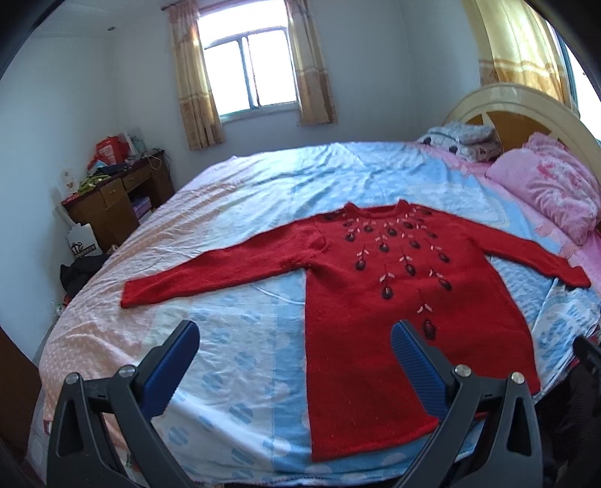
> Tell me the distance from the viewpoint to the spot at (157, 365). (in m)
0.069 meters.
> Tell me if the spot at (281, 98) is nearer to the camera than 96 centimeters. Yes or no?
No.
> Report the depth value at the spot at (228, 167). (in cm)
125.5 centimeters.
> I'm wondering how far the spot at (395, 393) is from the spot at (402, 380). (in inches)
0.7 inches.
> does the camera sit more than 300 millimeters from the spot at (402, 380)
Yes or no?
No.
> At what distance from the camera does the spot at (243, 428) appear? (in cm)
20.7 centimeters.
